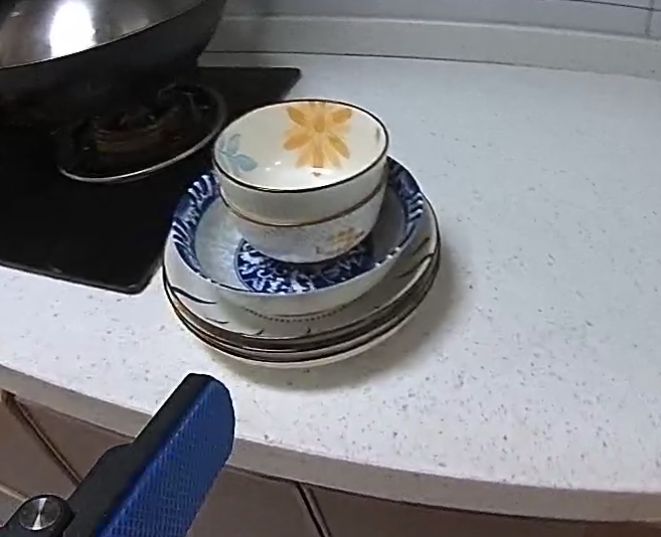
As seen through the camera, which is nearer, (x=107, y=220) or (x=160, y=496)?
(x=160, y=496)

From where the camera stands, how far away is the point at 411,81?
2.291 feet

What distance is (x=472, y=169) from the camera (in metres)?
0.552

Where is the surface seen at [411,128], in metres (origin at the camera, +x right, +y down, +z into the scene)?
(0.081, -0.143, 0.618)

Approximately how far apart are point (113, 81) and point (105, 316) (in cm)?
20.8

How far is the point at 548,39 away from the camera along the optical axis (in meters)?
0.678

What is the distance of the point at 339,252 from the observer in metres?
0.400

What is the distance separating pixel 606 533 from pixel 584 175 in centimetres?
32.4

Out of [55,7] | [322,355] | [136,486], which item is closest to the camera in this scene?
[136,486]

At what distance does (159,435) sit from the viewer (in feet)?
0.317

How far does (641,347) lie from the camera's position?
37.7 cm

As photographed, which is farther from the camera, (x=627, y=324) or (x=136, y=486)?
(x=627, y=324)

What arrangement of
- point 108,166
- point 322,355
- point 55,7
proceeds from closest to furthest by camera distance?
point 322,355 → point 55,7 → point 108,166

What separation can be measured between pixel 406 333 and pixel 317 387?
0.073 m

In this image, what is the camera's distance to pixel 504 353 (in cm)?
39.3

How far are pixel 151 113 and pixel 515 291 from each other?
42.8 centimetres

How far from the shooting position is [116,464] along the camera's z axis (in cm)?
9.0

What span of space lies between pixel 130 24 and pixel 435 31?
388mm

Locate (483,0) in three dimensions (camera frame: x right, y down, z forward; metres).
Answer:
(0.177, -0.327, 0.688)

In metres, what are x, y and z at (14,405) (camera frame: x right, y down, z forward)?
(-0.296, 0.128, 0.507)

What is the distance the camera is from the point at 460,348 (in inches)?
15.81

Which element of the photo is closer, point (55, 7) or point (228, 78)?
point (55, 7)

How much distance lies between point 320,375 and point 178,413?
11.82 inches
